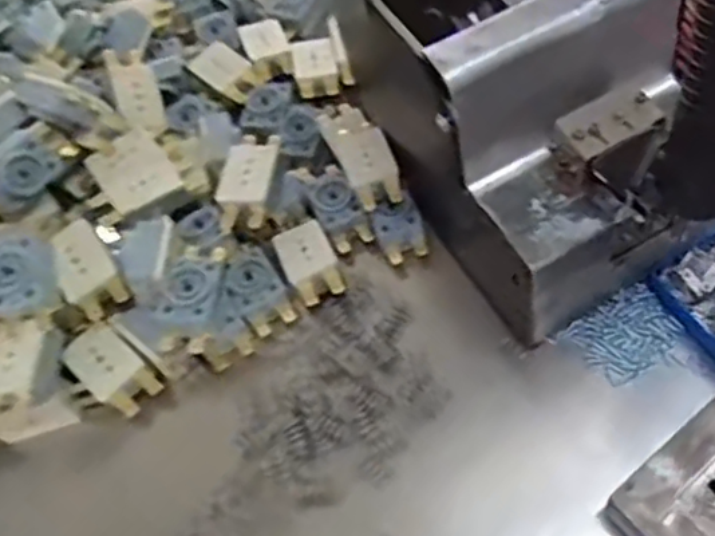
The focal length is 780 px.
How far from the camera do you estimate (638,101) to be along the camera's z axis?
0.331m

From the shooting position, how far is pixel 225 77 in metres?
0.506

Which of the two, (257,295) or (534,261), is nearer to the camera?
(534,261)

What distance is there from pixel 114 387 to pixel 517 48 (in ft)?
0.850

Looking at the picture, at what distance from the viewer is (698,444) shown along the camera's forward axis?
32.5 cm

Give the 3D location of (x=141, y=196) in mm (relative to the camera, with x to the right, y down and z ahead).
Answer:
(-116, -40, 446)

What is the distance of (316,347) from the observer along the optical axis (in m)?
0.417

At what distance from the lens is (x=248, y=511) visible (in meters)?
0.370

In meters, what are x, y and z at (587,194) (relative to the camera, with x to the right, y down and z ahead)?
(0.104, -0.033, 0.339)

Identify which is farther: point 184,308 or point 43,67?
point 43,67

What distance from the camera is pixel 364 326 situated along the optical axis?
418 millimetres

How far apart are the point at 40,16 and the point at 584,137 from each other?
1.368ft

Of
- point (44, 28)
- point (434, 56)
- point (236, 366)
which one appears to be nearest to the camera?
point (434, 56)

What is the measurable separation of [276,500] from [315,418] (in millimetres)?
41

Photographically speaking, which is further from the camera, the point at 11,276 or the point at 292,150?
the point at 292,150

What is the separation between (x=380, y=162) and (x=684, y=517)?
23.4 cm

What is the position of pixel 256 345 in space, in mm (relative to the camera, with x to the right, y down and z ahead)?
(-51, 40, 422)

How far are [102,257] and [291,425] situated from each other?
0.130m

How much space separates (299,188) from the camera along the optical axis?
45.1cm

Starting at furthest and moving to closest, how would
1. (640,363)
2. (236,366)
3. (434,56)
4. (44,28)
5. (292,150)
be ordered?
(44,28)
(292,150)
(236,366)
(640,363)
(434,56)

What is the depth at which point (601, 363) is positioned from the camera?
38.0cm

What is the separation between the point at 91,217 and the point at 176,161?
5.8 centimetres

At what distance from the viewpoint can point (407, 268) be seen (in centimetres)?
44.1
